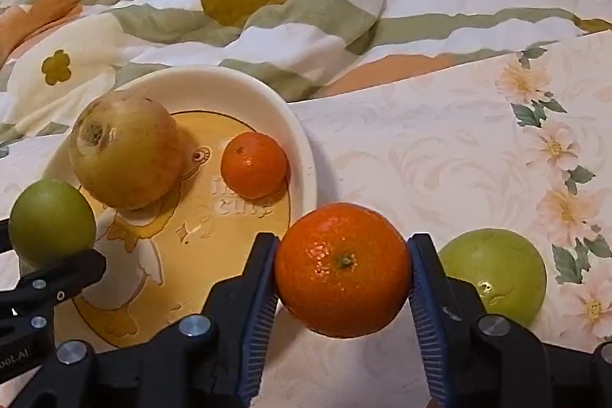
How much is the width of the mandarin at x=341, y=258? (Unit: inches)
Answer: 1.4 inches
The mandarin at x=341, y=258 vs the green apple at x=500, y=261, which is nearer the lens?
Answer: The mandarin
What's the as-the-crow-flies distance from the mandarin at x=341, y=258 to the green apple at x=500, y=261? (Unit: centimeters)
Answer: 8.9 centimeters
